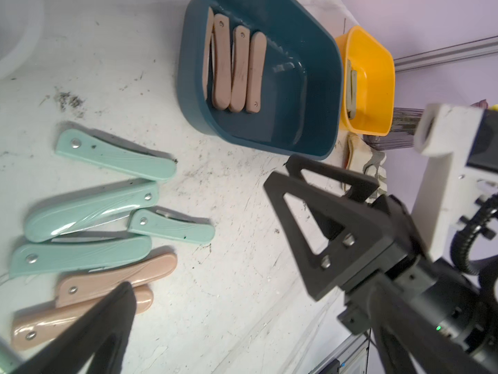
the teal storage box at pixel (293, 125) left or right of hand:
right
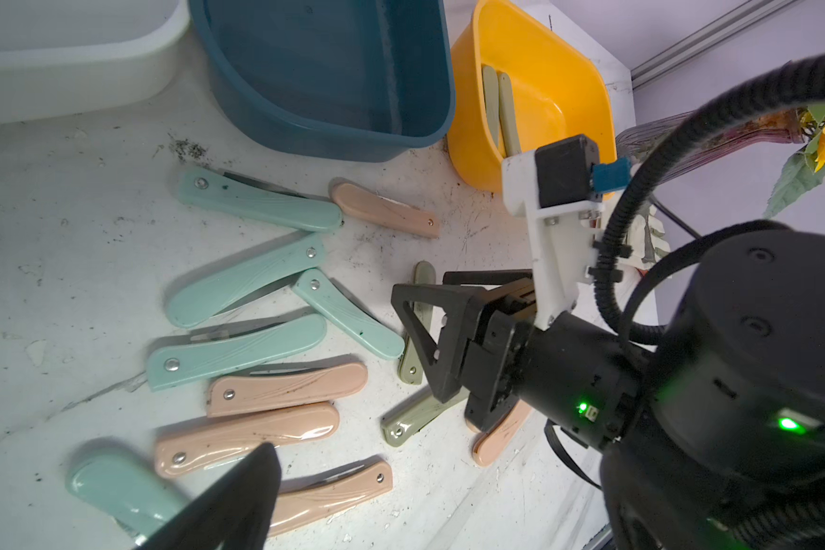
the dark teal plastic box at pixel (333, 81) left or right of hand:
left
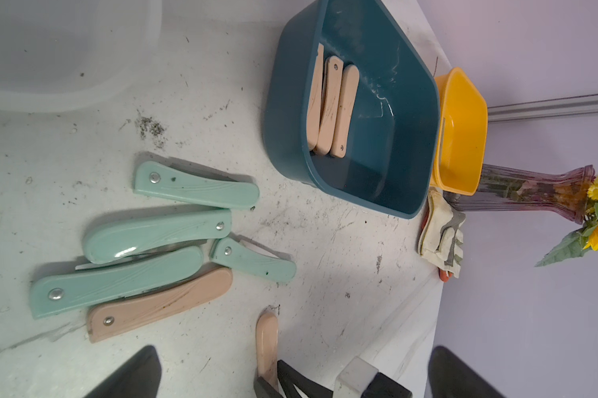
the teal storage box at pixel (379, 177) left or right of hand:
right
